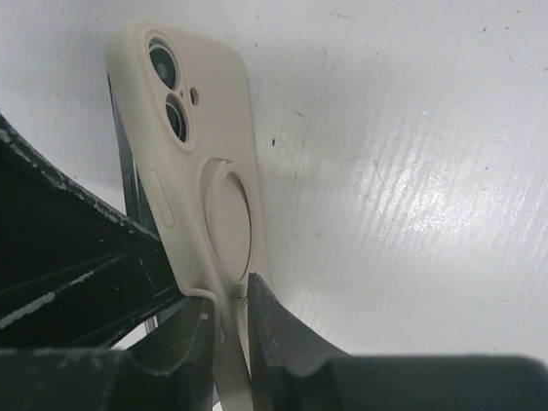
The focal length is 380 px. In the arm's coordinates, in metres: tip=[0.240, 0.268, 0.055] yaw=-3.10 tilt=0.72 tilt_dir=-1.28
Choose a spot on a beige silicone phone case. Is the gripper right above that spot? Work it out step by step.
Beige silicone phone case: pixel (200, 180)
Going straight down, the gripper lands at: (233, 276)
Error right in the image ≈ -0.007 m
Error up in the image ≈ 0.038 m
Image right, in the arm's axes = (cos(yaw), sin(yaw)) = (cos(-3.10), sin(-3.10)) = (-0.999, -0.042)
Image up, in the arm's axes = (-sin(yaw), cos(yaw)) = (0.042, -0.999)
Move = error right · image right + error up · image up = -0.007 · (-0.999, -0.042) + 0.038 · (0.042, -0.999) = (0.009, -0.038) m
New position = tip + move = (0.240, 0.268) + (0.009, -0.038) = (0.249, 0.230) m
Distance to move = √(0.009² + (-0.038)²) = 0.039 m
Lined up (within 0.02 m)? 0.039 ≥ 0.02, so no
